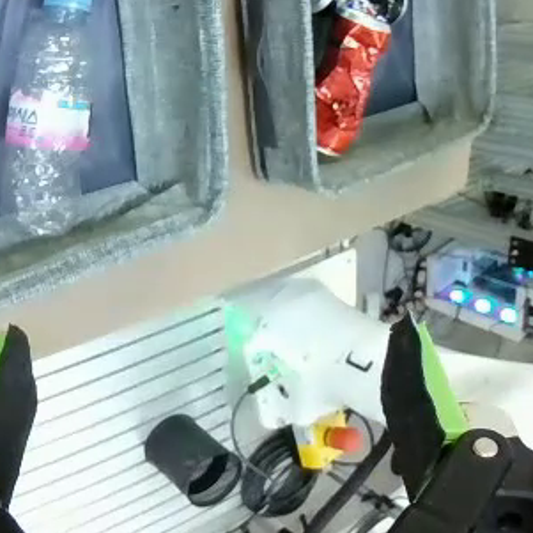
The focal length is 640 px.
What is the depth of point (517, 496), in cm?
8.3
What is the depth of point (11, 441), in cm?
11.9
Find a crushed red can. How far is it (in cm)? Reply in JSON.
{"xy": [355, 15], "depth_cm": 43.4}
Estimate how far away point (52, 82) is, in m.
0.370
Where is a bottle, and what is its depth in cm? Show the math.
Pixel: (48, 110)
Edge pixels: (9, 104), (89, 112)
Apparent size = sqrt((89 - 9)^2 + (112 - 104)^2) = 80 px
Actual size: about 4.7 cm
Distance from the camera = focal length * actual size / apparent size = 640 * 4.7 / 80 = 37.6 cm
